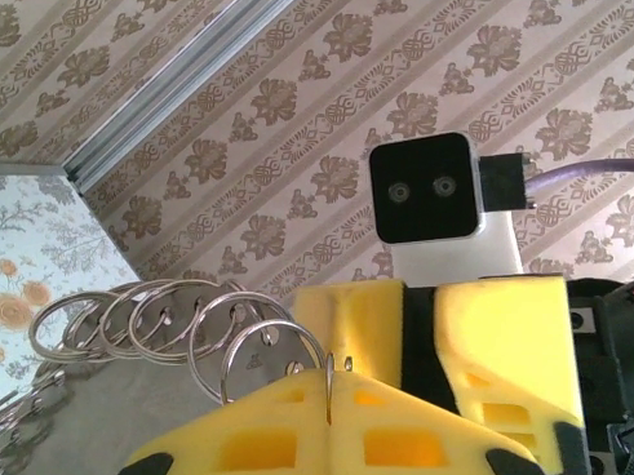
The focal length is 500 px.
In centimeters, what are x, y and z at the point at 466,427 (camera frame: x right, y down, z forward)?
(2.1, 2.6, 7.1)

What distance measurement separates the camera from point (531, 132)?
2.112ft

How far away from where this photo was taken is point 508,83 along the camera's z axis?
0.643 meters

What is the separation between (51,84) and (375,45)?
0.410m

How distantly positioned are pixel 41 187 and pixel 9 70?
17.6 cm

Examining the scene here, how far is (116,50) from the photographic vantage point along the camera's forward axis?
1.968 feet

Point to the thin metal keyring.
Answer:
(329, 368)

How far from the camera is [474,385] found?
106mm

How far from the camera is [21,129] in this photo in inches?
24.17

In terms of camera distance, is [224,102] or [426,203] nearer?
[426,203]

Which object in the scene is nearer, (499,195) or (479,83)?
(499,195)

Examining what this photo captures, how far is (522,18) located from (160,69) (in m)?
0.495

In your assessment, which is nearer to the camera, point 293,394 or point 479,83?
point 293,394

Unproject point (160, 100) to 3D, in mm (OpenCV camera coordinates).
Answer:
(-227, -200, 720)

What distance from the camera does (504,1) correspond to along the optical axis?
632mm

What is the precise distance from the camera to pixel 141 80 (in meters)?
0.695

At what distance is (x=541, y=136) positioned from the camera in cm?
64.2

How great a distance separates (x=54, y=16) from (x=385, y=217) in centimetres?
46.1
